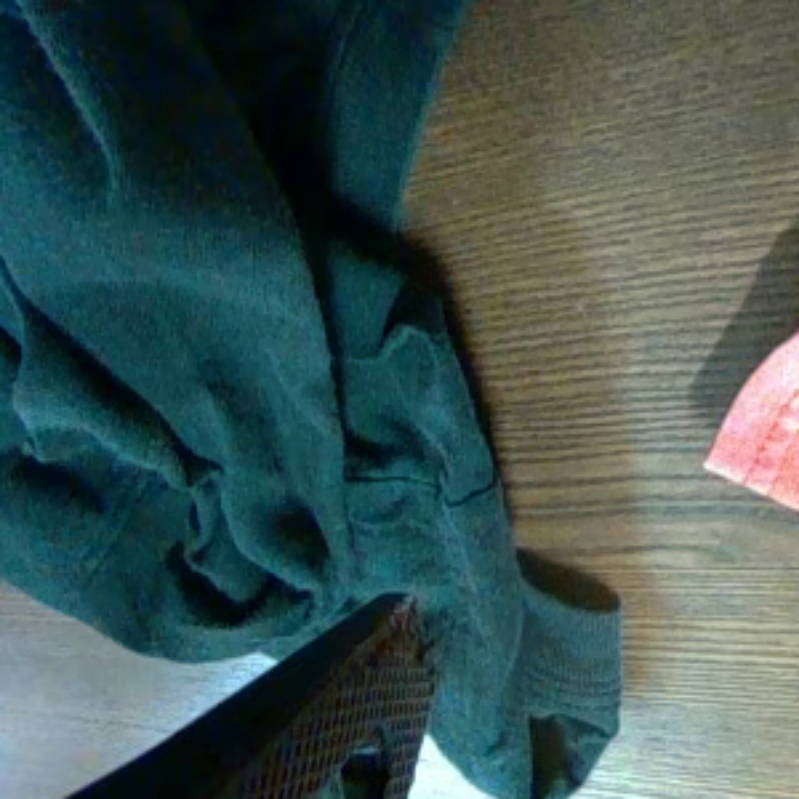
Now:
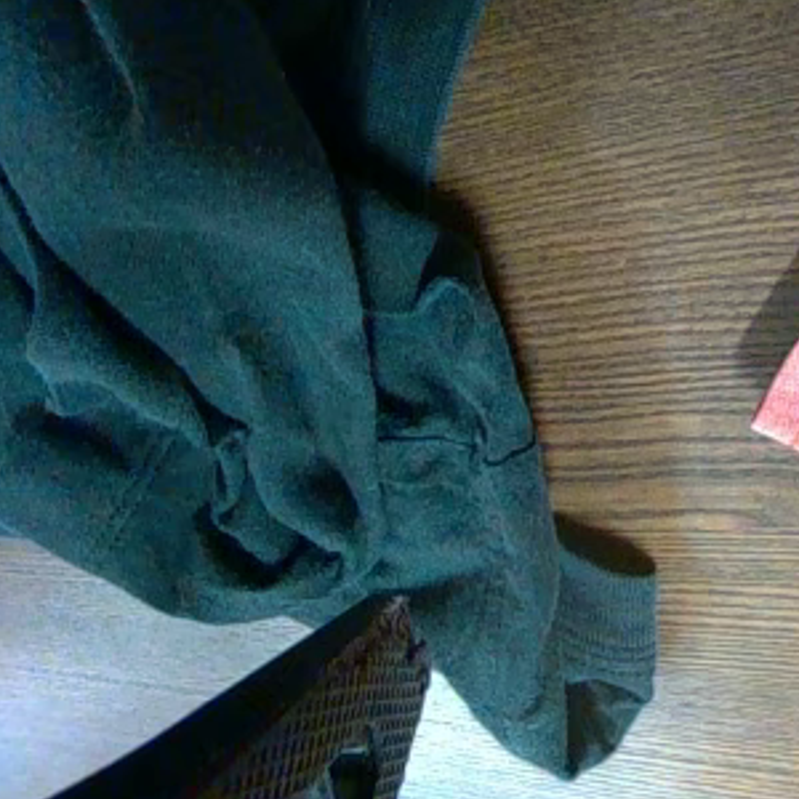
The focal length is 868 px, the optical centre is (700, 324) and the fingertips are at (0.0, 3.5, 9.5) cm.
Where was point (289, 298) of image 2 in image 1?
[259, 346]
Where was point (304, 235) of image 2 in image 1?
[273, 287]
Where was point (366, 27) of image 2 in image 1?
[333, 89]
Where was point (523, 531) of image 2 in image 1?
[485, 569]
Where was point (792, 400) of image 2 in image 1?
[742, 440]
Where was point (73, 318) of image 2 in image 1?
[57, 367]
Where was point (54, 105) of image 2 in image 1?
[34, 172]
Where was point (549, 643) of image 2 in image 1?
[514, 678]
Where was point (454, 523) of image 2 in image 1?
[420, 561]
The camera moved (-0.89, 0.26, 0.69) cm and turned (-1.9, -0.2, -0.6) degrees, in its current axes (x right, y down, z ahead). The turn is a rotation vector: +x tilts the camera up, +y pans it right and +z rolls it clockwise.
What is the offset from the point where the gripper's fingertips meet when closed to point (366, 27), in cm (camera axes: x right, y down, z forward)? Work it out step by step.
In image 1: (333, 89)
Lens distortion: small
Without the rotation = (333, 89) rotated by (1.9, 0.2, 0.6) degrees = (336, 54)
Shift in x = 336 − 366 = -30 px
Pixels from centre = 336 − 700 = -364 px
Depth = (focal length × move right − pixels from centre × move ahead) ÷ shift = (868 × (-0.89) − (-364) × 0.69) ÷ (-30) = (-772.52 − (-251.16)) ÷ (-30) = -521.36 ÷ (-30) = 17.4 cm
Right of the camera = (x − centre x) × depth ÷ focal length = (366 − 700) × 17.4 ÷ 868 = -6.7 cm
Down from the camera = (y − centre y) × depth ÷ focal length = (27 − 324) × 17.4 ÷ 868 = -6.0 cm
Offset = (right, down, depth) − fingertips = (-6.7, -6.0, 17.4) − (0.0, 3.5, 9.5) = (-6.7, -9.5, 7.9) cm
Between the fingers? no
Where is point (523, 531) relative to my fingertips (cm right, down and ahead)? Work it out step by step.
In image 1: (485, 569)
Lens distortion: small
Without the rotation = (485, 569) rotated by (1.9, 0.2, 0.6) degrees = (488, 536)
Shift in x = 488 − 523 = -35 px
Pixels from centre = 488 − 700 = -212 px
Depth = (focal length × move right − pixels from centre × move ahead) ÷ shift = (868 × (-0.89) − (-212) × 0.69) ÷ (-35) = (-772.52 − (-146.28)) ÷ (-35) = -626.24 ÷ (-35) = 17.9 cm
Right of the camera = (x − centre x) × depth ÷ focal length = (523 − 700) × 17.9 ÷ 868 = -3.7 cm
Down from the camera = (y − centre y) × depth ÷ focal length = (531 − 324) × 17.9 ÷ 868 = 4.3 cm
Offset = (right, down, depth) − fingertips = (-3.7, 4.3, 17.9) − (0.0, 3.5, 9.5) = (-3.7, 0.8, 8.4) cm
Between the fingers? no
